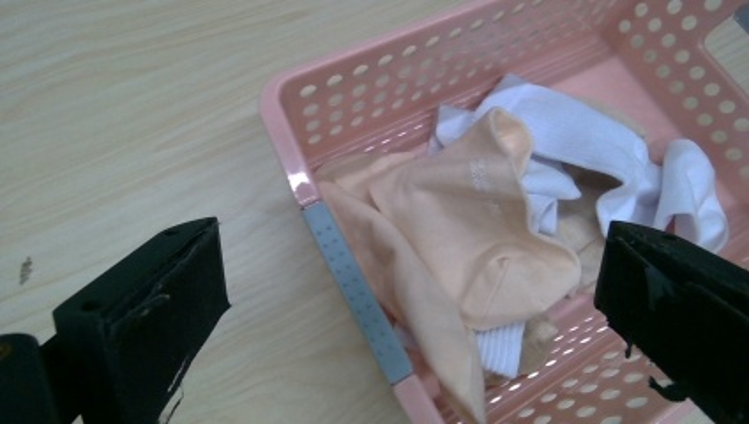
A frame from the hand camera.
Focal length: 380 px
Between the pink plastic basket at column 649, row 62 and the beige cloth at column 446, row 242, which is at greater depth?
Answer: The pink plastic basket.
